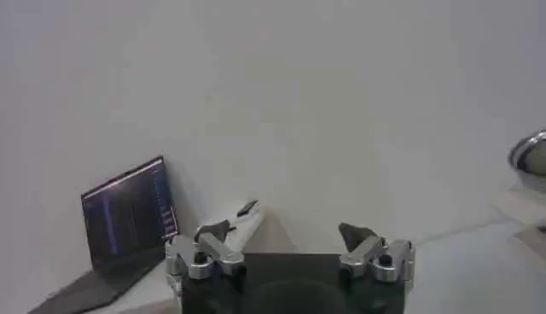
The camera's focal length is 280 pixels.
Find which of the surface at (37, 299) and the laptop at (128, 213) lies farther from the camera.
surface at (37, 299)

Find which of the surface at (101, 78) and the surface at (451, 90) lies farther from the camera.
surface at (101, 78)

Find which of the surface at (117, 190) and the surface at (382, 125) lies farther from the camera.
surface at (117, 190)

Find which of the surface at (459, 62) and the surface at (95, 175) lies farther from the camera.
surface at (95, 175)

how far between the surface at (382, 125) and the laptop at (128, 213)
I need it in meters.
0.755

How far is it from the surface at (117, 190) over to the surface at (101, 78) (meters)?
0.340

